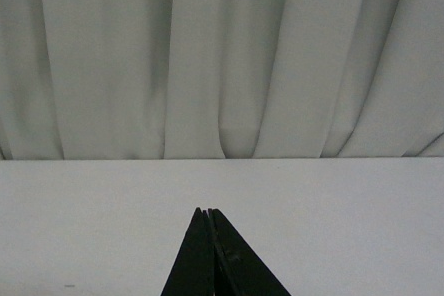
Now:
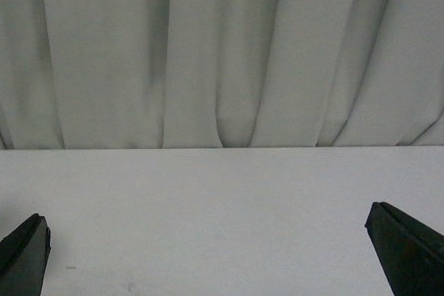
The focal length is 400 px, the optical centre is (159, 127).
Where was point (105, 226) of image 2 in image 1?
[105, 241]
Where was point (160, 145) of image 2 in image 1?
[161, 156]
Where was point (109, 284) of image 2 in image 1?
out of view
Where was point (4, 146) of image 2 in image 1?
[2, 157]
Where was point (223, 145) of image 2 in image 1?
[225, 156]
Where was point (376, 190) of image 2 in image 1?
[383, 203]
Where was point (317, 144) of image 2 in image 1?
[322, 155]
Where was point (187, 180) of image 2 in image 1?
[189, 192]
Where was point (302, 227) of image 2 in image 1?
[307, 243]
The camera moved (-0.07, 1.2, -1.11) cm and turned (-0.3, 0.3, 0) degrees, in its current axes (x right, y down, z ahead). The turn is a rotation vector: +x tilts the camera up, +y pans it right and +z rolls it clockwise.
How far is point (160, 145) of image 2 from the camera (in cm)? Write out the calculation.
Match in image 1: (161, 156)
Lens distortion: small
Without the rotation = (161, 156) rotated by (0.3, -0.3, 0) degrees = (159, 154)
Parallax in y = 154 - 145 = 9 px, too small to triangulate
Estimated depth ≈ 58.6 cm
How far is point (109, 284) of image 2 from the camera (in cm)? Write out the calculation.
Match in image 1: out of view, so can't triangulate
Estimated depth ≈ 38.5 cm
